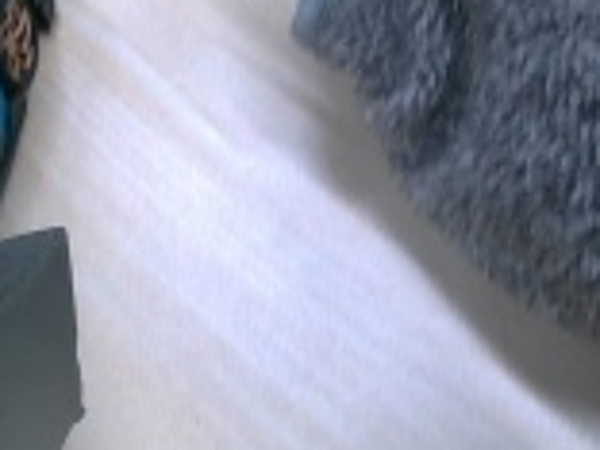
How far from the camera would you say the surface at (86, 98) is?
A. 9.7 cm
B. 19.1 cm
B. 19.1 cm
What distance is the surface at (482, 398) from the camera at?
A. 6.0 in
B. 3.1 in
A. 6.0 in
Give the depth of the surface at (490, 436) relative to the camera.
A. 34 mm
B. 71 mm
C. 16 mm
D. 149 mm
D. 149 mm
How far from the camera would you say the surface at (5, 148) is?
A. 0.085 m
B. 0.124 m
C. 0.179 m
C. 0.179 m
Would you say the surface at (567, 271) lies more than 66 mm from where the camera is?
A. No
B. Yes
B. Yes
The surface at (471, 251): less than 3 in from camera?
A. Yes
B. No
B. No
